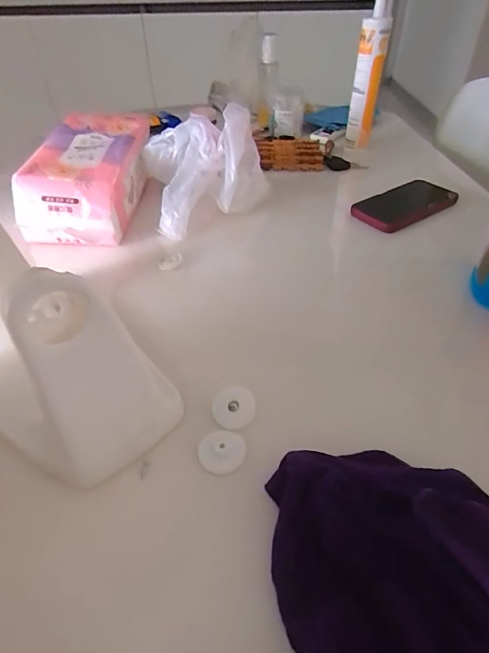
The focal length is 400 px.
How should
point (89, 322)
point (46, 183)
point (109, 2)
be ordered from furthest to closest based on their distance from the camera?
point (109, 2)
point (46, 183)
point (89, 322)

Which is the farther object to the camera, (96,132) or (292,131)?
(292,131)

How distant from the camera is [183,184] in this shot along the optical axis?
1.767ft

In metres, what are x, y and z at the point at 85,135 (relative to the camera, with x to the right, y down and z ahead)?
(-0.242, -0.291, 0.602)

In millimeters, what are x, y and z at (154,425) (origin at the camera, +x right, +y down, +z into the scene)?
(-71, 77, 310)

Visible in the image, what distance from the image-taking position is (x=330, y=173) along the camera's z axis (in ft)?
2.313

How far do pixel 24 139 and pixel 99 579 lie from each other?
2018 millimetres

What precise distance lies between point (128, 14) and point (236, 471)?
1.720 metres

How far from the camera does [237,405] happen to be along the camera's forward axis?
0.330 metres

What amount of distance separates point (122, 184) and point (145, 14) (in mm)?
1303

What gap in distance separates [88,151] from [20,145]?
1522 mm

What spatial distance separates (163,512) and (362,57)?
29.55 inches

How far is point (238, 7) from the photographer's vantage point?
4.435 feet

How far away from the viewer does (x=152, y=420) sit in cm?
30.8

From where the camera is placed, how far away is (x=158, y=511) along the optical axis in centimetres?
28.2

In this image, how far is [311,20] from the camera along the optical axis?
1384 millimetres

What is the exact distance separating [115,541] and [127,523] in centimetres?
1.3

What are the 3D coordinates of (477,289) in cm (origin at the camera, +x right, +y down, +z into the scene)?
(25.9, -4.1, 44.0)

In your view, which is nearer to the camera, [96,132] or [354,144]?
[96,132]

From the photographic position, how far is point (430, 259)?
21.32 inches

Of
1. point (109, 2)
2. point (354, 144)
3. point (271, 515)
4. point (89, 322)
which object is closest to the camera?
point (89, 322)

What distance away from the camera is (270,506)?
0.910 feet

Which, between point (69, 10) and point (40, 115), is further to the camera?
point (40, 115)
